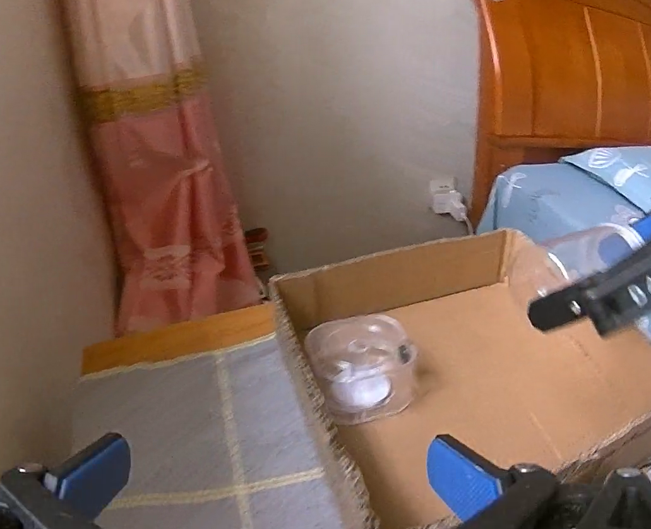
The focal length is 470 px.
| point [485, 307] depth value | 43.7 cm |
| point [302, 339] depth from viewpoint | 40.0 cm |
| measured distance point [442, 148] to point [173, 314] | 87.5 cm |
